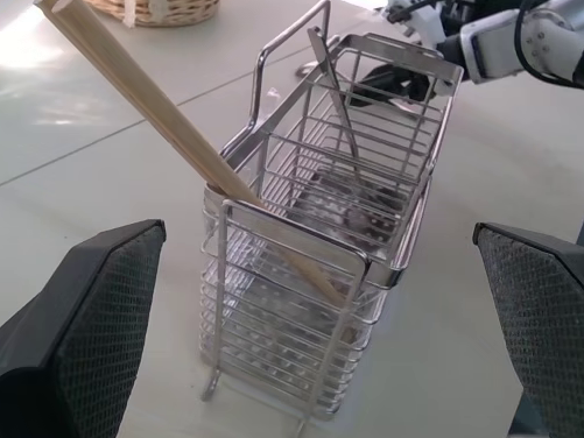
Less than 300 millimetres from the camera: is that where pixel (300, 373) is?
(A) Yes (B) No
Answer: A
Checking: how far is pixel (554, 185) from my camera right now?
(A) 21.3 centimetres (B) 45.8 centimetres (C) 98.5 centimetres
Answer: B
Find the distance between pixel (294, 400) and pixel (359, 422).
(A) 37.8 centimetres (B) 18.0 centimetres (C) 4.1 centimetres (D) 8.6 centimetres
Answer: C
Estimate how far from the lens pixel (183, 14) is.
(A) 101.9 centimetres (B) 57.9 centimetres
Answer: B
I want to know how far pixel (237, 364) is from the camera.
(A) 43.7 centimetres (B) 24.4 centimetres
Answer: B
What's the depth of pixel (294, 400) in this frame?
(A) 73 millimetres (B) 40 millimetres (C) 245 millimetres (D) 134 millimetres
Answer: C
